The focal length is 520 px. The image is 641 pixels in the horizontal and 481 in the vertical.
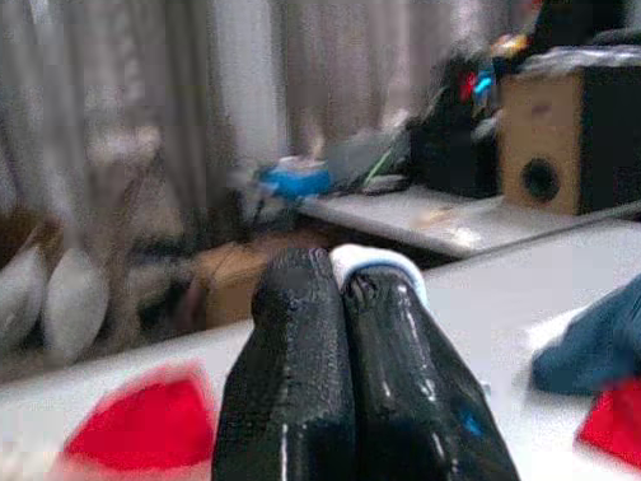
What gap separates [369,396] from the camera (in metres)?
0.064

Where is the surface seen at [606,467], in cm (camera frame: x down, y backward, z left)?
(20.6, -49.0, -25.9)

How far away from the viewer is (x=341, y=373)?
2.58 inches

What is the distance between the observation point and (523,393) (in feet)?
2.005

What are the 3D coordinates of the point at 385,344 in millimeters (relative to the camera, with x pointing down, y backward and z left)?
(14, -70, -9)

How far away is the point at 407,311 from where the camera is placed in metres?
0.075

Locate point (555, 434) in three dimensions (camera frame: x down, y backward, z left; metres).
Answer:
(0.196, -0.540, -0.236)

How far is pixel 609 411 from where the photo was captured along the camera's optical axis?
0.545m

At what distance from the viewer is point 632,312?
60.0 centimetres

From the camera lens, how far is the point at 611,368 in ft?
1.856

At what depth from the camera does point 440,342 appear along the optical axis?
71mm

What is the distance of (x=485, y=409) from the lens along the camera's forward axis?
0.066m
